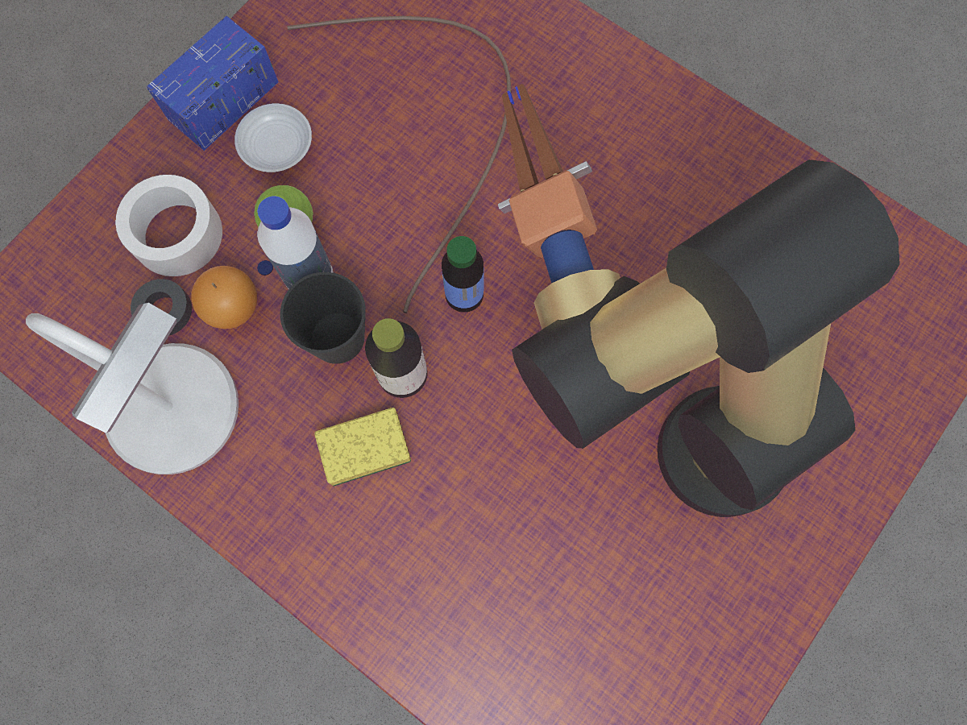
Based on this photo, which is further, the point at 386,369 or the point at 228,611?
the point at 228,611

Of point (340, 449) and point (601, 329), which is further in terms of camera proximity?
point (340, 449)

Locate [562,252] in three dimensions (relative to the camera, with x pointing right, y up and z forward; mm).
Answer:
(71, 98, 754)

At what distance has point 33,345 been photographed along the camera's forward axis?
0.961 metres

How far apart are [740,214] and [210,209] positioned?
62.5cm

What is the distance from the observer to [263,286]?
980 mm

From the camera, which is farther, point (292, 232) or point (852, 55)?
point (852, 55)

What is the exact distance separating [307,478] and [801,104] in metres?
1.397

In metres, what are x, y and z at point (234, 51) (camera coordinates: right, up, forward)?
(-0.289, 0.363, 0.981)

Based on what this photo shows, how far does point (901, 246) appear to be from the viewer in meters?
0.993

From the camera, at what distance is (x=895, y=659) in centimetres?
148.9

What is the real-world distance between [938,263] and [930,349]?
10.8 cm

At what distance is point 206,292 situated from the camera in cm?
91.1

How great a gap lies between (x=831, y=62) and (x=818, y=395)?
4.428 ft

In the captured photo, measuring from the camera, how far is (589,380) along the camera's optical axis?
2.232 ft

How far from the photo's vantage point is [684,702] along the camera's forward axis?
2.821ft

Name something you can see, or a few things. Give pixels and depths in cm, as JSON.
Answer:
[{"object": "bottle", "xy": [462, 275], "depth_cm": 87.2}, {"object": "bowl", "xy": [273, 138], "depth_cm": 102.7}]

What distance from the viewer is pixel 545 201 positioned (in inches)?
30.39
